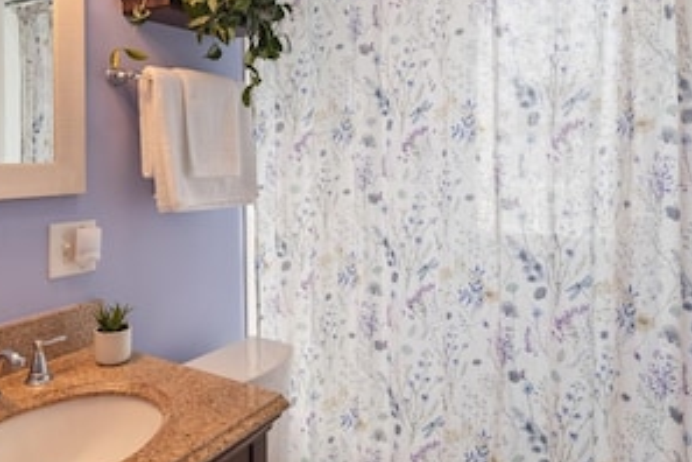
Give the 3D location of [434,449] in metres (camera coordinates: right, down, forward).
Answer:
(0.24, 0.61, 1.71)

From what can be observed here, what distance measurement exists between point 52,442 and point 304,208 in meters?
0.95

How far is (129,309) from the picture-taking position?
4.54ft

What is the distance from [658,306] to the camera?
1374 mm

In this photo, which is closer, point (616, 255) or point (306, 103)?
point (616, 255)

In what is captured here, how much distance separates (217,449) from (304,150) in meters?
1.01

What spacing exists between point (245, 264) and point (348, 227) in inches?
15.2

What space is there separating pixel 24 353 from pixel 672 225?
146cm

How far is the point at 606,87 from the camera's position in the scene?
136 centimetres

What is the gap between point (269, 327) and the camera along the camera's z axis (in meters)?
1.91

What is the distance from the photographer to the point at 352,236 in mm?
1725

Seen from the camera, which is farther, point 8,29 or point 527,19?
point 527,19

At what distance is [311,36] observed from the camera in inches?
66.4

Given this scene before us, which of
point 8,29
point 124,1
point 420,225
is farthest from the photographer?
point 420,225

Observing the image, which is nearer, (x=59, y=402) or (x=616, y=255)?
(x=59, y=402)

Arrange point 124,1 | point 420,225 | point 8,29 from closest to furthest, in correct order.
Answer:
point 8,29, point 124,1, point 420,225

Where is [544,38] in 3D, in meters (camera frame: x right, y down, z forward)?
(0.49, -0.49, 1.40)

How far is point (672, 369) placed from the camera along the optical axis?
1382 millimetres

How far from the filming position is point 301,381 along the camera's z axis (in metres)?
1.89

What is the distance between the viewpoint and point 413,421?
5.68ft

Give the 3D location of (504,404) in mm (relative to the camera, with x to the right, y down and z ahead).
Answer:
(406, 444, 1587)

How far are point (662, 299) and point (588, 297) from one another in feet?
0.51

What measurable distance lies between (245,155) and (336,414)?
0.87 m
